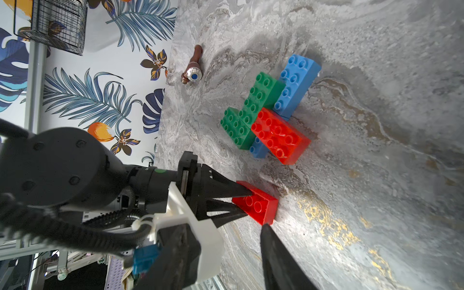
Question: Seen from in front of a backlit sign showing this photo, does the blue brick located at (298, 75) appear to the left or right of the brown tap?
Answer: Right

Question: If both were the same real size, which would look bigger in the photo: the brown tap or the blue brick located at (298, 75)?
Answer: The blue brick

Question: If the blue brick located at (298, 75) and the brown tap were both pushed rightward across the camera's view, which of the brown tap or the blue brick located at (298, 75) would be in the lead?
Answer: The blue brick

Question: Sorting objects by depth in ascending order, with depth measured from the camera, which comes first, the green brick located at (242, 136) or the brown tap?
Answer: The green brick

